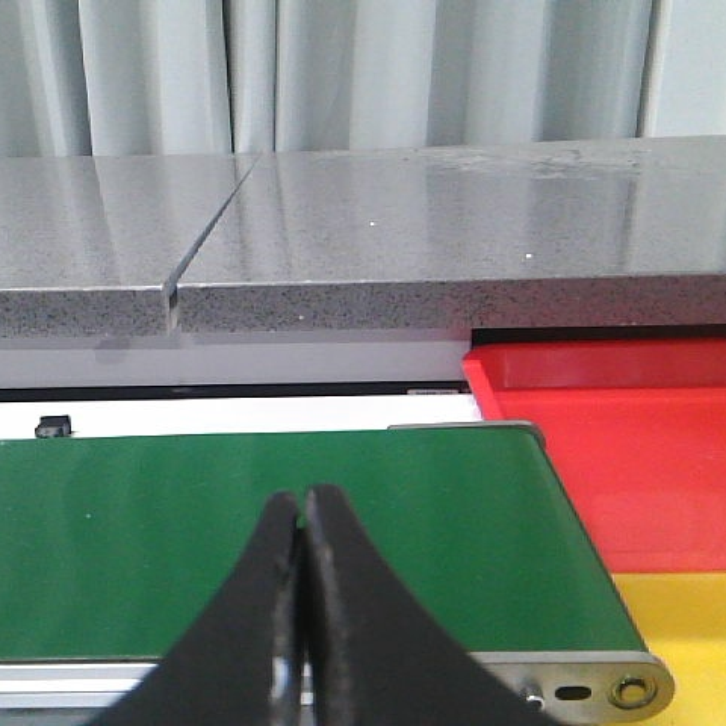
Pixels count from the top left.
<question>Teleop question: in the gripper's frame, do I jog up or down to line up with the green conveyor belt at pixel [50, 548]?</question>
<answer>It's down in the gripper's frame.</answer>
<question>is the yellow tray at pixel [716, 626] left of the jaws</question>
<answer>no</answer>
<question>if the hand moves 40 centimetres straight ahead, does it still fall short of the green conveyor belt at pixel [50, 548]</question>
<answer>no</answer>
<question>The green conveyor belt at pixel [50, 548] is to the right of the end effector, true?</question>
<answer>no</answer>
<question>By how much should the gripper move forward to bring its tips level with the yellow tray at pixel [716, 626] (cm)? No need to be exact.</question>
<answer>17 centimetres more.</answer>
